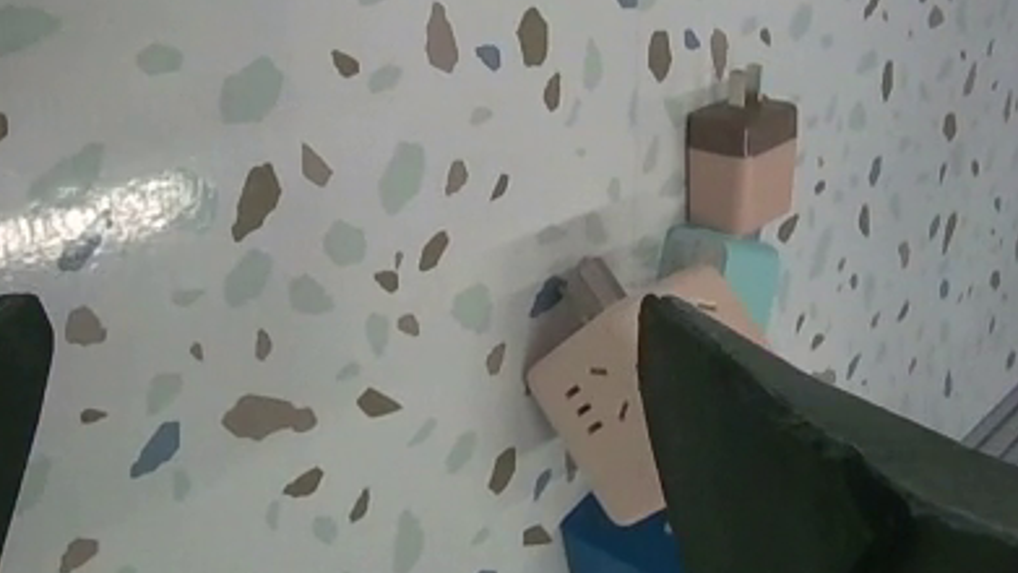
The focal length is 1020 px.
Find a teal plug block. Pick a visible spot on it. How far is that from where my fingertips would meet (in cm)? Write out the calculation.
Where the fingertips would meet: pixel (338, 311), depth ≈ 14.8 cm
Teal plug block: pixel (751, 264), depth ≈ 38.0 cm
Ahead = object depth − fingertip depth = 38.0 − 14.8 = 23.2 cm
Right of the fingertips ≈ 14.2 cm
Down from the fingertips ≈ 2.1 cm
Total distance = √(ahead² + right² + down²) = √(23.2² + 14.2² + 2.1²) = 27.3 cm
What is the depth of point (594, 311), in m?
0.333
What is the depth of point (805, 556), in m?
0.089
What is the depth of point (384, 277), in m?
0.291
